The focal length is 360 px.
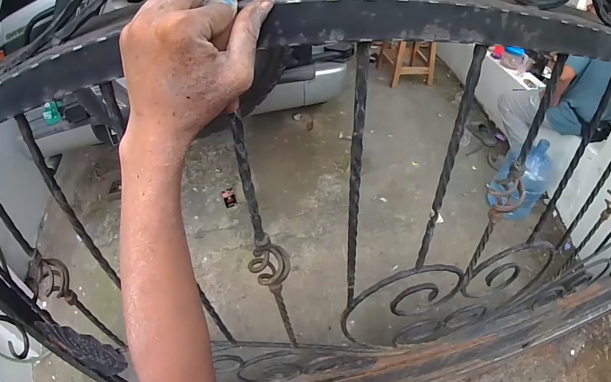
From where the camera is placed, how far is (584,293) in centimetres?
89.1

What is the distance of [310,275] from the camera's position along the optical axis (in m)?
1.556

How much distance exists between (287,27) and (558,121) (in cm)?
174.0

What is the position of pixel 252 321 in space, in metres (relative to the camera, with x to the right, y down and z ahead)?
(-0.250, 0.549, 1.456)

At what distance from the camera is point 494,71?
215.8 cm

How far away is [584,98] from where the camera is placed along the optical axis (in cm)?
128.6

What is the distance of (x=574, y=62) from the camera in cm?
121.3

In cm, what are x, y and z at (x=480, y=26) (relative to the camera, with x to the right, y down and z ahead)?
(13.4, -13.9, 24.4)

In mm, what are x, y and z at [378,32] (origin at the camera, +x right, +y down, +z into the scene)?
(49, -119, 246)

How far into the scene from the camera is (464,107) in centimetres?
32.0

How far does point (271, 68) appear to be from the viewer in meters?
0.944

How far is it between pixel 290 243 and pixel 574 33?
148.7 cm

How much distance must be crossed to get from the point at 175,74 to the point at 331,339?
54.45 inches

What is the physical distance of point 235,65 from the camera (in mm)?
205

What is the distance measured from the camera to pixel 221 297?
1.510m

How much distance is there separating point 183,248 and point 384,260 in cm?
147.3
